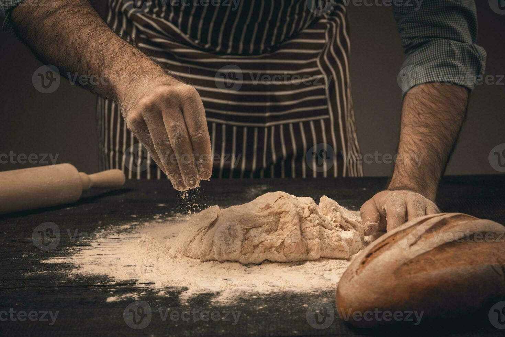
Compute the real length of the kneaded dough at 273,231. Give it in cm. Roughly is fine. Format: JSON
Answer: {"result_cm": 28}
From this vantage point, how far off is the kneaded dough at 273,231 (cm)? Roughly is fine. Format: JSON
Answer: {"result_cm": 103}
